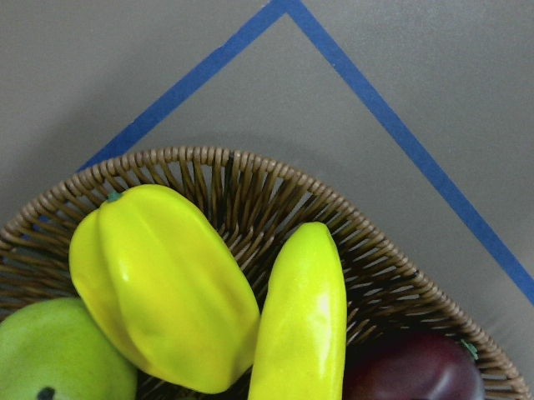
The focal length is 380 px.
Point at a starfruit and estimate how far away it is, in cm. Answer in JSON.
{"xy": [158, 279], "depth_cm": 15.0}
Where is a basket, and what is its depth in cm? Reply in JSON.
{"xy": [254, 197], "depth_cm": 19.7}
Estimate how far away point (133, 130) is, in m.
0.215
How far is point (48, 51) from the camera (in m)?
0.209
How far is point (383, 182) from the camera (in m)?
0.225
